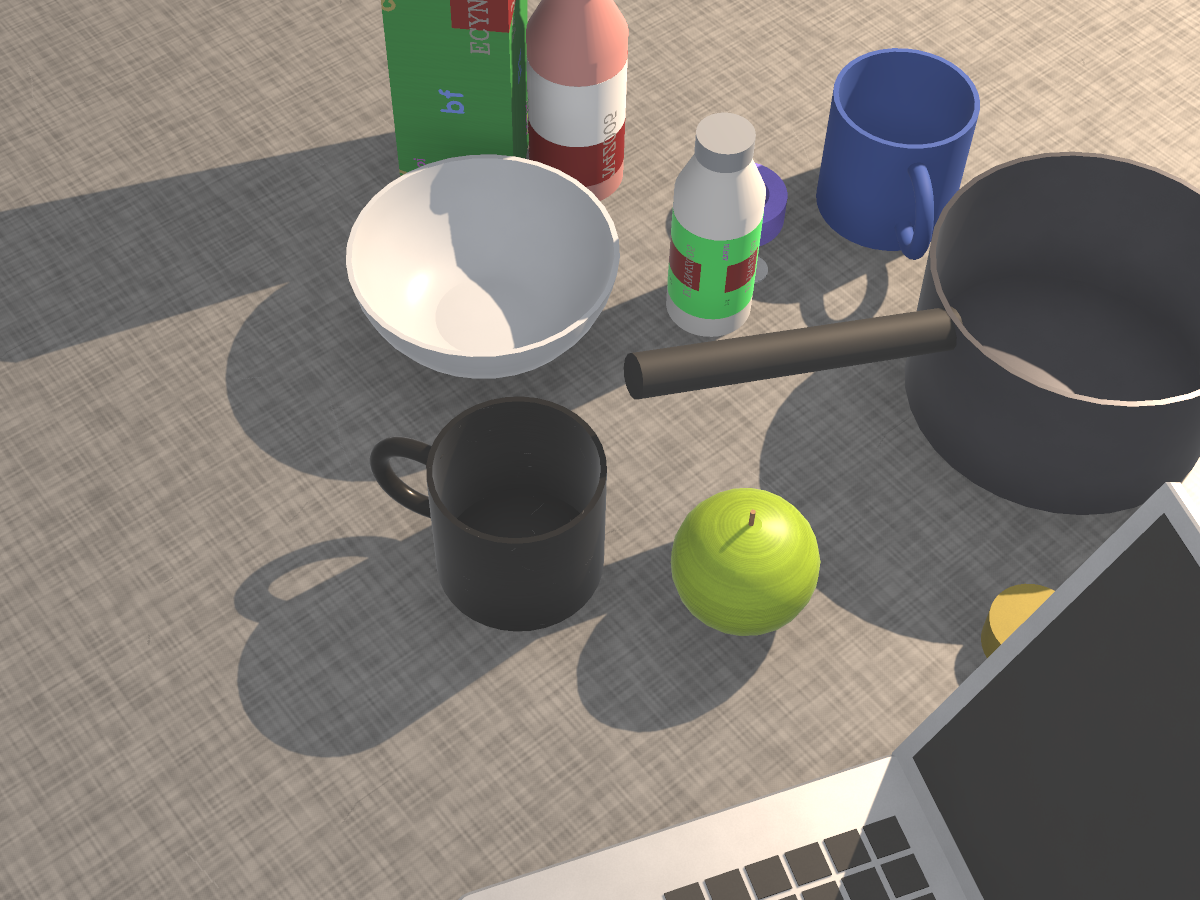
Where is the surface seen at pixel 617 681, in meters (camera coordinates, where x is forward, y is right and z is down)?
(0.817, 0.008, 0.111)

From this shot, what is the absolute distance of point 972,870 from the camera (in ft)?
2.427

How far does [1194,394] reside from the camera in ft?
2.640

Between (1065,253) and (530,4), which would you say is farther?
(530,4)

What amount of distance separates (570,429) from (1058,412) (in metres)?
0.233

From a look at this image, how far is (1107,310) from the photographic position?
955 millimetres

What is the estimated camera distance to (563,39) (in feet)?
2.987

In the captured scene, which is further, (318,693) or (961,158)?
(961,158)

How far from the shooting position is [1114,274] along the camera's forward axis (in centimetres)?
95.4

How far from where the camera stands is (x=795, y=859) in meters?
0.751

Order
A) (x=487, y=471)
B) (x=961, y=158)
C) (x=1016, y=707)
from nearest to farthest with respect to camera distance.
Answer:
(x=1016, y=707) < (x=487, y=471) < (x=961, y=158)

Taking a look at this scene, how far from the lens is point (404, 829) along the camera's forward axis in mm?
770

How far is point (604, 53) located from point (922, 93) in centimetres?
19.6

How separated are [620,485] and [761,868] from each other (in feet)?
0.729

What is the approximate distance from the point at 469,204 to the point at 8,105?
1.017ft

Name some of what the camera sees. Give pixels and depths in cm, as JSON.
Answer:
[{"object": "bottle", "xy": [716, 229], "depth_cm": 87.5}, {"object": "pot", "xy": [1045, 304], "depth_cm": 95.7}]

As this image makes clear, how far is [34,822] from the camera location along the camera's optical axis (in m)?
0.770

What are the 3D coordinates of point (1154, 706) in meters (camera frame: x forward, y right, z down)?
(0.661, 0.215, 0.100)
